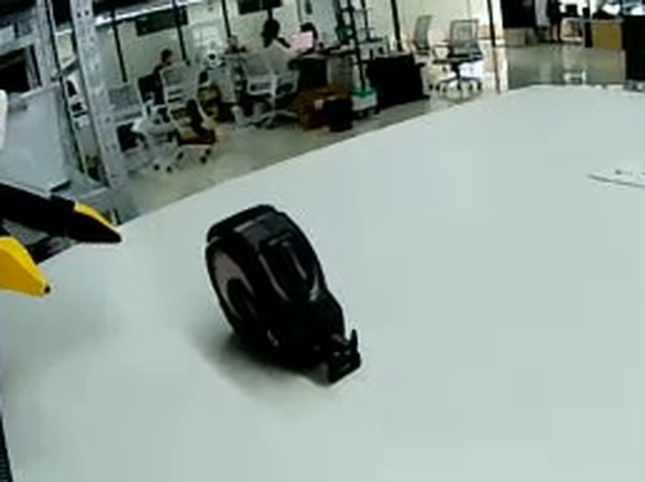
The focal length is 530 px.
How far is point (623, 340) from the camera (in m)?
0.279
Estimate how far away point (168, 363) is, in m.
0.321
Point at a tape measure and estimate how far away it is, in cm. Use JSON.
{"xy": [276, 288], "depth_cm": 27.8}
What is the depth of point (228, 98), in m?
5.317
